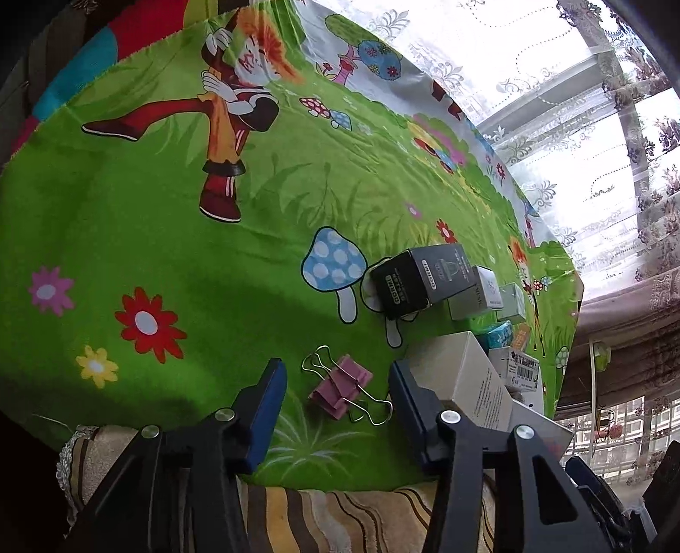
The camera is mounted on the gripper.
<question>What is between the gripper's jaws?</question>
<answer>A pink binder clip</answer>
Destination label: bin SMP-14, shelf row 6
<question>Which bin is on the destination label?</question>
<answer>The destination label gives bin SMP-14.</answer>
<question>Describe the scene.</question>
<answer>A black gripper reaches over a bright green cloth printed with cartoon mushrooms, flowers and a red-haired figure. A small metal-handled clip lies near the jaws, with a group of small boxes to the right. Sheer patterned curtains hang in front of a bright window at the upper right.</answer>
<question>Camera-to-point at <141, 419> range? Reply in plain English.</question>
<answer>The picture puts the point at <141, 419> at a depth of 7.0 centimetres.</answer>
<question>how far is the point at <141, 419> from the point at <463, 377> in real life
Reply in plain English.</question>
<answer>The distance of the point at <463, 377> from the point at <141, 419> is about 15.8 centimetres.</answer>
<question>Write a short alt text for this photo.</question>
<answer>A black gripper above a colorful cartoon-print cloth with a clip and several small boxes on it.</answer>
